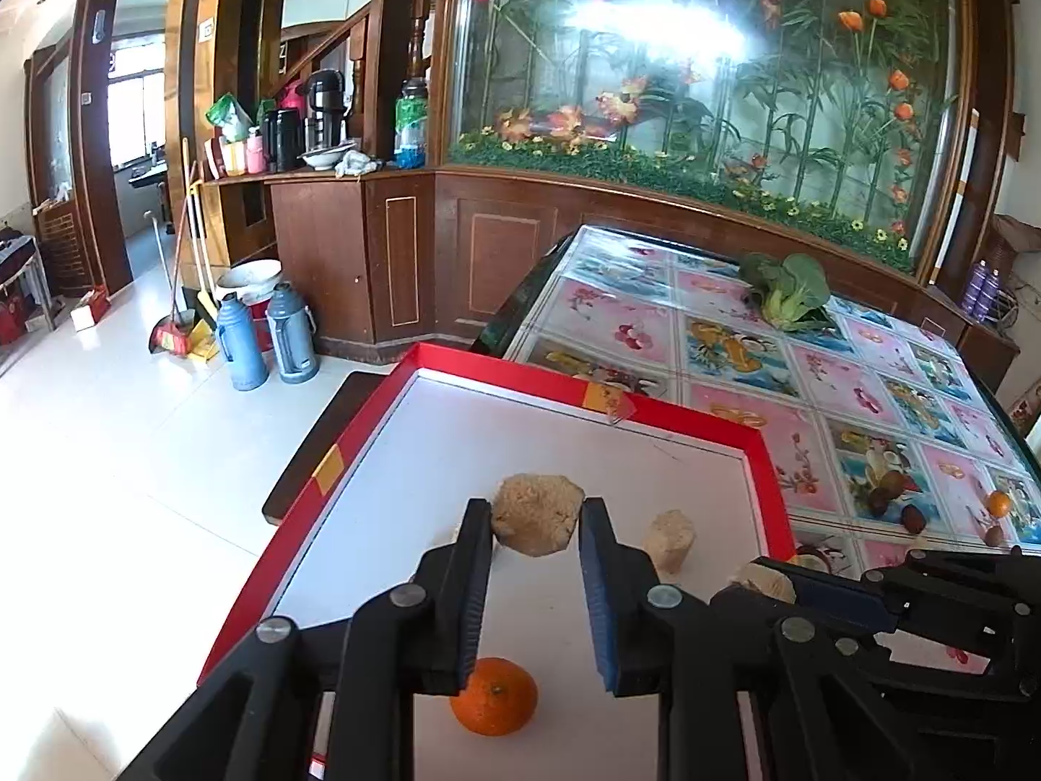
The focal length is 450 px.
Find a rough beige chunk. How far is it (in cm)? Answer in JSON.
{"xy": [535, 507], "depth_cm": 11.7}
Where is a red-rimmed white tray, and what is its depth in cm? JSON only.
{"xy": [455, 423], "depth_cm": 28.7}
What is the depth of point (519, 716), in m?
0.134
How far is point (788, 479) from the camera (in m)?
0.298
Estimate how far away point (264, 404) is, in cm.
138.0
